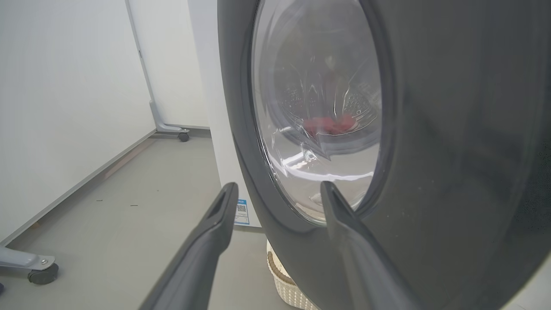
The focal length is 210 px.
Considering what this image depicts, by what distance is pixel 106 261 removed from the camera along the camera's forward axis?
0.44 meters

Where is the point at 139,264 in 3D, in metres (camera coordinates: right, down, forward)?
(-0.306, 0.224, 0.455)

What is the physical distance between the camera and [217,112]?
0.44m

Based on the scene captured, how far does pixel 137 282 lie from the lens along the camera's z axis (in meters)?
0.42

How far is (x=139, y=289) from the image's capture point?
16.34 inches

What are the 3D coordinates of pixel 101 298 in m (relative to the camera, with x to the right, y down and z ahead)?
(-0.338, 0.260, 0.383)

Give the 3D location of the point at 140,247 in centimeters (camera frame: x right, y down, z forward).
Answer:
(-32.2, 19.9, 48.4)

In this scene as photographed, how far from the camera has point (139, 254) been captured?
1.551 ft

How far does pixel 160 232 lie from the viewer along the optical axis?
1.735ft

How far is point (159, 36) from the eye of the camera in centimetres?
89.3

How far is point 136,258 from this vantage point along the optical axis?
46.2cm

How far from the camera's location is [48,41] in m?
0.60
